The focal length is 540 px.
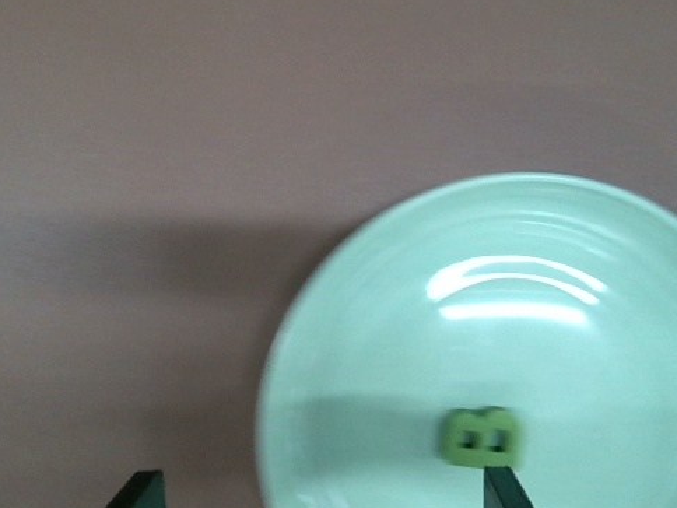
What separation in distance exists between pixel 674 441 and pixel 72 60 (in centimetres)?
29.7

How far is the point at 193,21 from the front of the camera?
0.234m

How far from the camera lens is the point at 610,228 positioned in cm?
21.0

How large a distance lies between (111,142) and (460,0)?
0.158m

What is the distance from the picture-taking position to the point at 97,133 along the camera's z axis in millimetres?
234

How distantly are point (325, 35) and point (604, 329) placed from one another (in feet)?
0.553

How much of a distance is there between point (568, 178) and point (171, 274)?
0.540 ft

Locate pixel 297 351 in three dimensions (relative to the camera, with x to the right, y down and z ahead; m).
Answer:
(-0.016, 0.038, 0.209)

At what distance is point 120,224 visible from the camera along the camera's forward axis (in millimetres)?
232

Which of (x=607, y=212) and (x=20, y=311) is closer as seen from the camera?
(x=607, y=212)

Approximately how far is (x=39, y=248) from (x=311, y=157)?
12.1 cm

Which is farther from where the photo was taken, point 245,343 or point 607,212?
point 245,343

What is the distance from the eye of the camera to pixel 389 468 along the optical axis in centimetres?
21.8

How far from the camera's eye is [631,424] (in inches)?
8.45

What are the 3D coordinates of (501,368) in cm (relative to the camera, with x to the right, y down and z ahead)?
(6.7, 4.7, 21.8)

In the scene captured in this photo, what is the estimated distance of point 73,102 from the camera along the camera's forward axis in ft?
0.771

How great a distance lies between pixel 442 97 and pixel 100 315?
17.1 centimetres

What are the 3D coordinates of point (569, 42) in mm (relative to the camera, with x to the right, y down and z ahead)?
(97, -88, 226)

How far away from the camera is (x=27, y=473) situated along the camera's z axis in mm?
231

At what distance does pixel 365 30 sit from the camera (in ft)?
0.755
